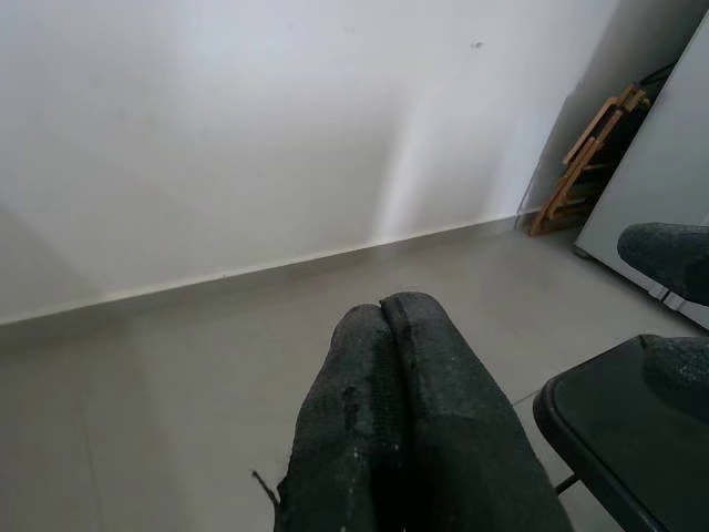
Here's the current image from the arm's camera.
Operator: I'm trying to tell which is farther from the camera, the spot at x=133, y=220 or the spot at x=465, y=382.
1: the spot at x=465, y=382
2: the spot at x=133, y=220
Robot: 2
Operator: nearer the camera? the spot at x=380, y=338 or the spot at x=191, y=408
1: the spot at x=191, y=408
2: the spot at x=380, y=338
Robot: 2
Operator: What's the depth to the spot at x=52, y=318?
1: 7249 millimetres
2: 1858 millimetres
3: 941 millimetres
4: 3670 millimetres
Robot: 3
